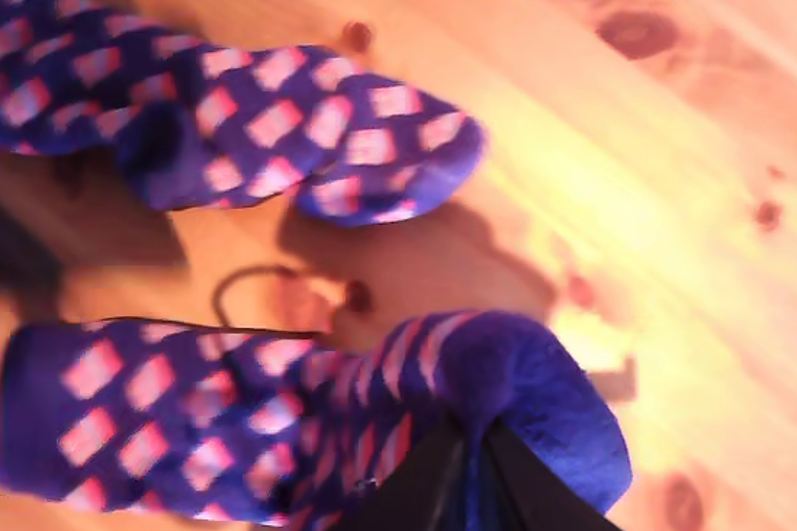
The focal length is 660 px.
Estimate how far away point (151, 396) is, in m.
0.28
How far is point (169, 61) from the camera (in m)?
0.30
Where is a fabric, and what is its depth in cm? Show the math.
Location: (211, 125)
Opposite edges: (203, 204), (238, 50)
Apparent size = √((238 − 203)² + (204 − 50)²) = 158 px
Physical size ≈ 7.3 cm
Depth = focal length × physical size / apparent size = 660 × 7.3 / 158 = 30.5 cm
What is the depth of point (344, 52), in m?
0.33
